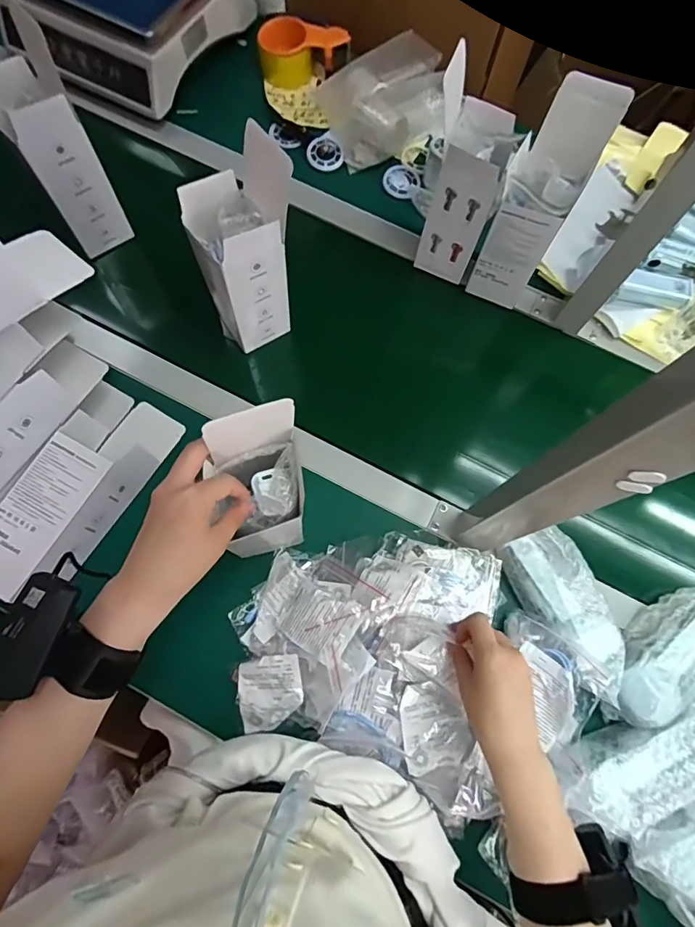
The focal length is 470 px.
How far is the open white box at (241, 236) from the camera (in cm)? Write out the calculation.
Edges: (249, 119), (246, 353)
Real span ≈ 26.6 cm
Span in pixels = √((249 - 246)² + (353 - 119)²) = 234 px
Distance = focal length · real span / span in pixels = 470 · 26.6 / 234 = 53.4 cm
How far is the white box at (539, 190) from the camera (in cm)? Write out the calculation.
Edges: (601, 79), (479, 297)
Real span ≈ 29.7 cm
Span in pixels = √((601 - 479)² + (297 - 79)²) = 250 px
Distance = focal length · real span / span in pixels = 470 · 29.7 / 250 = 55.8 cm
